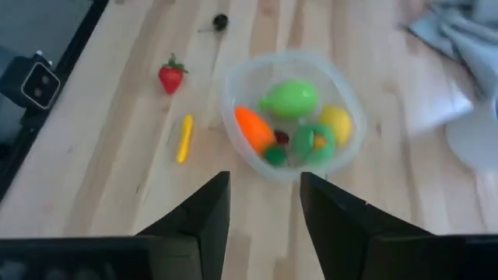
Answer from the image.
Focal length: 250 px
Operator: If a caption for this image read 'the yellow lemon is on the left, the orange carrot is on the right', would the caption contain an error?
Robot: yes
Operator: Assuming the lens faces south, is the yellow lemon east or west of the orange carrot?
Robot: west
